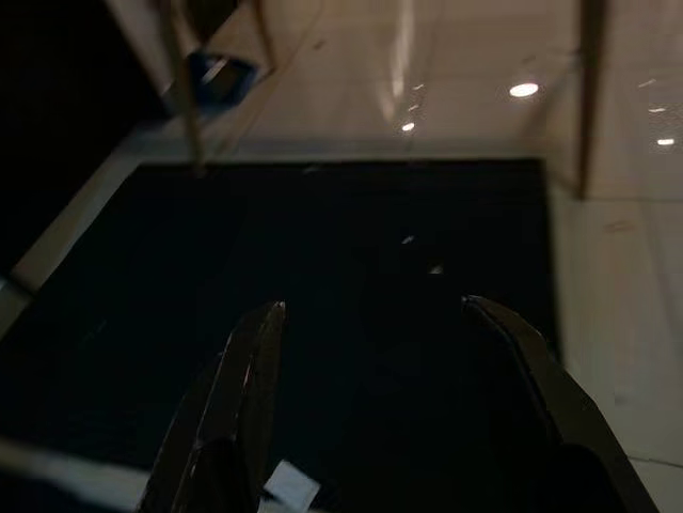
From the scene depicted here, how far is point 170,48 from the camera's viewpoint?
3.521ft

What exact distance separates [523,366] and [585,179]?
1039 mm

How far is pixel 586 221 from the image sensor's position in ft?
3.158

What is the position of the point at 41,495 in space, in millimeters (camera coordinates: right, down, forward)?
(-580, 461, 837)

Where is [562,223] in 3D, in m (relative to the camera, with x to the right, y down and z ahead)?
(0.483, -0.063, 0.971)

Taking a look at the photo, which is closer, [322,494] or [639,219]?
[322,494]

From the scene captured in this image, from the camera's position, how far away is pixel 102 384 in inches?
37.06

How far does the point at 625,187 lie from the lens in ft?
3.297

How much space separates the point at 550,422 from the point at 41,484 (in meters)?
1.079

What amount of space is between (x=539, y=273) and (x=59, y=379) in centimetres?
106.5

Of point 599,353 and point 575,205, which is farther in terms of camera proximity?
point 575,205

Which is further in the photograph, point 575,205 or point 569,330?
point 575,205

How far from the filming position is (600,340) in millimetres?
807

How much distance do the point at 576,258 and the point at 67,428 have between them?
3.639 ft

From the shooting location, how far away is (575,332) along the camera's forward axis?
819 mm

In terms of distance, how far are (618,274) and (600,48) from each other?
42.9 cm

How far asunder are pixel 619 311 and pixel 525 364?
89.9 cm

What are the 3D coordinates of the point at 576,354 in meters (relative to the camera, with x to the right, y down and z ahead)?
(0.421, 0.185, 0.797)

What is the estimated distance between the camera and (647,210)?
95.6 cm

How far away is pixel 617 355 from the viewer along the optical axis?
2.583ft

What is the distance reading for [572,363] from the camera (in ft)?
2.585
